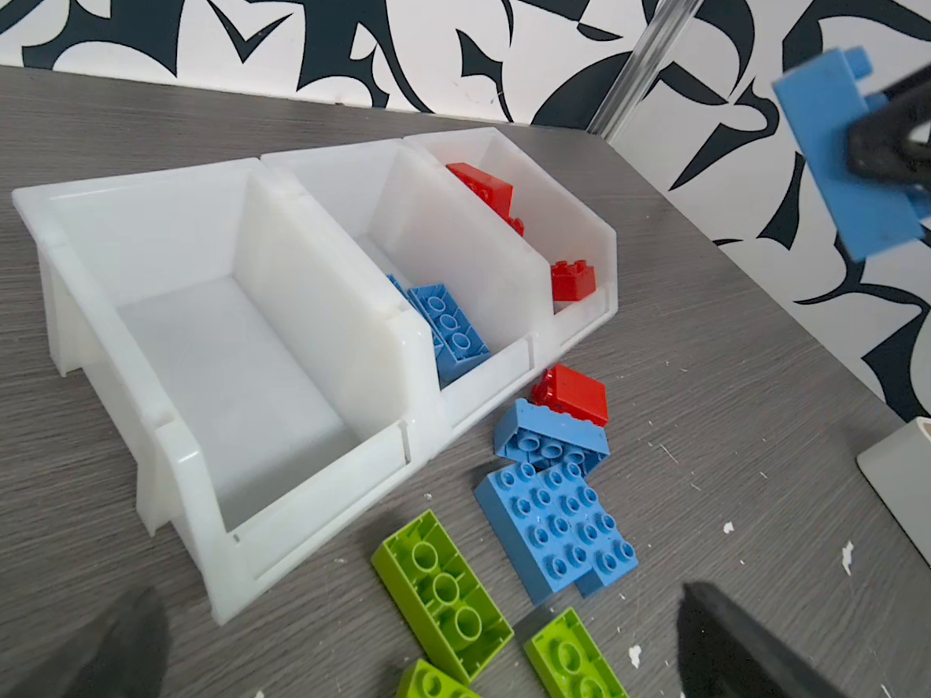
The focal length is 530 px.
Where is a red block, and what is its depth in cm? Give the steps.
Pixel: (567, 390)
Edges: (539, 381), (607, 405)
Size in the image = √((607 - 539)² + (405 - 381)²) = 72 px
Real size ≈ 4.9 cm
Distance = focal length · real size / size in the image = 530 · 4.9 / 72 = 36.1 cm
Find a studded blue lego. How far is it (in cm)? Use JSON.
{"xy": [877, 213], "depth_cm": 17.5}
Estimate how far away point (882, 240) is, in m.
0.175
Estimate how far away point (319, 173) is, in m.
0.357
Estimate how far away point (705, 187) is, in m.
0.793
